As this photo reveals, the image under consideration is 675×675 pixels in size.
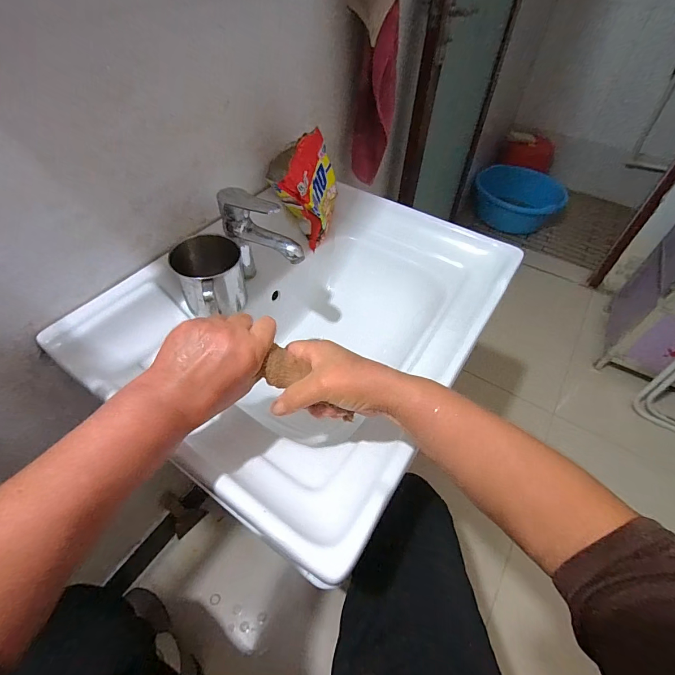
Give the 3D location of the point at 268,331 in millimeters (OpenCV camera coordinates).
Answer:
(-71, -6, 374)

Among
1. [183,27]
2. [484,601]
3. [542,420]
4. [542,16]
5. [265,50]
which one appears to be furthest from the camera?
[542,16]

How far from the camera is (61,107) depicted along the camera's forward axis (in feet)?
1.318

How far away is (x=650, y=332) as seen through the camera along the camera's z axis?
3.971 feet

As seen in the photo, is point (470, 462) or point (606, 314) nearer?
point (470, 462)

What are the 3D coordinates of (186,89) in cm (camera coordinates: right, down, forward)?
(-21.1, -34.7, 50.9)

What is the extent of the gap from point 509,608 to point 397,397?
870 mm

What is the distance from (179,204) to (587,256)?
1.907 metres

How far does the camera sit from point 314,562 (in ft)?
1.148

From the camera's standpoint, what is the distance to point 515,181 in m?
1.968

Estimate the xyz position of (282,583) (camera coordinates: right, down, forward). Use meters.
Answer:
(-0.145, 0.647, 0.954)

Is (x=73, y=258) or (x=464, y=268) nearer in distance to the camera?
(x=73, y=258)

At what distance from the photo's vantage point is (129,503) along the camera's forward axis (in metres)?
0.853

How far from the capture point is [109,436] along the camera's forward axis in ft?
0.938

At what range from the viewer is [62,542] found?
24.6cm

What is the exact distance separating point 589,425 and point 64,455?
1647 mm

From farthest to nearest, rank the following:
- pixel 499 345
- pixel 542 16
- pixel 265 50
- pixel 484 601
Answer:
pixel 542 16 > pixel 499 345 > pixel 484 601 > pixel 265 50

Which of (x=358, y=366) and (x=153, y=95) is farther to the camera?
(x=153, y=95)

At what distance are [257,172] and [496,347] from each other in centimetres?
114.0

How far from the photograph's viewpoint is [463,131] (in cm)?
155.8

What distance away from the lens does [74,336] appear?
0.480 meters

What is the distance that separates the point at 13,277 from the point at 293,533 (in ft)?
1.435

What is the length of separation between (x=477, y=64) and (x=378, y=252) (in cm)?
121.2
